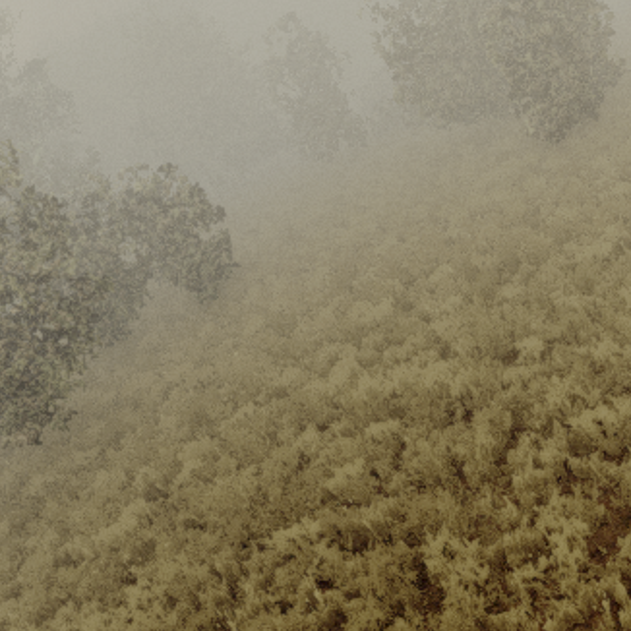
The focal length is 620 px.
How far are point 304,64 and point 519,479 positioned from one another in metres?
29.2

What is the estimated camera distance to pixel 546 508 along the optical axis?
5.29 metres

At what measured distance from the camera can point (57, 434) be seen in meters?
14.5

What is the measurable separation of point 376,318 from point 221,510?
4.46 metres

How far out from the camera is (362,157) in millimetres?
31010

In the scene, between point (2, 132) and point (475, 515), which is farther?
point (2, 132)

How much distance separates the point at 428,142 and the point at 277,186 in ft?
45.0

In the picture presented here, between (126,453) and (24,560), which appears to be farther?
(126,453)

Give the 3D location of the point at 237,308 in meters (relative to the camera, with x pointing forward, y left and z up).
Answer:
(16.28, 1.88, 0.17)

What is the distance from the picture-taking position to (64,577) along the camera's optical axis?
8950 mm

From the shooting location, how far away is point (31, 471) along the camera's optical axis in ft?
38.5

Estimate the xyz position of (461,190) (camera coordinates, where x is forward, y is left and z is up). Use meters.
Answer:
(16.86, -4.13, 3.48)

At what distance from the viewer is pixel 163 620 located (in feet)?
21.4

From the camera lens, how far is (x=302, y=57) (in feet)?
103

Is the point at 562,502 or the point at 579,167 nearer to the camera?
the point at 562,502

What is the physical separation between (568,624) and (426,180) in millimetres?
17196

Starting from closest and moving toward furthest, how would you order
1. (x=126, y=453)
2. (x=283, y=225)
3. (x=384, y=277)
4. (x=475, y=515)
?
1. (x=475, y=515)
2. (x=126, y=453)
3. (x=384, y=277)
4. (x=283, y=225)

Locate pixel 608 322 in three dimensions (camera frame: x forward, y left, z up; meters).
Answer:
(6.98, -3.52, -0.08)

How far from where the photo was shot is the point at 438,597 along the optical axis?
18.4 ft

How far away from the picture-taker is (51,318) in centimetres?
1260

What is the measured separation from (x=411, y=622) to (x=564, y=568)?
141 cm

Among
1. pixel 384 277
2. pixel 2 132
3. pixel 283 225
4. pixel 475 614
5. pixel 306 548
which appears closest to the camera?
pixel 475 614
